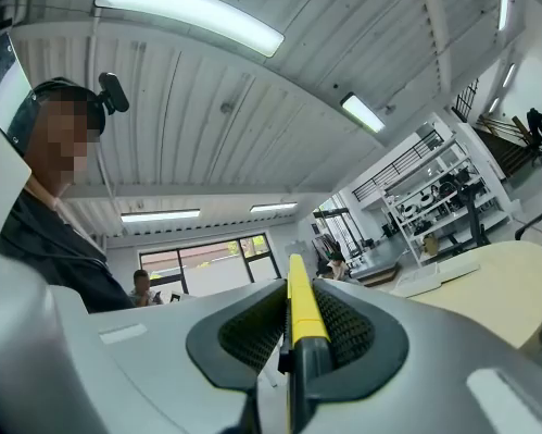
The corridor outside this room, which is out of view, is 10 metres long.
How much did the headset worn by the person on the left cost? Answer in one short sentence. I can't tell the headset's price from the photo.
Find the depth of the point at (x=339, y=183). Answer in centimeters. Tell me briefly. 446cm, roughly.
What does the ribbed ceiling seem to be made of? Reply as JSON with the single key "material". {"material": "metal"}
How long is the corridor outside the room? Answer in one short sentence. The corridor is 10 metres long.
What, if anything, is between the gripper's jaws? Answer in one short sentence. A long yellow and black object is between the jaws.
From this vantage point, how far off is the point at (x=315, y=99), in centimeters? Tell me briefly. It's about 155cm away.
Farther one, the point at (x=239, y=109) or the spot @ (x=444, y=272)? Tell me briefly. It's the point at (x=239, y=109).
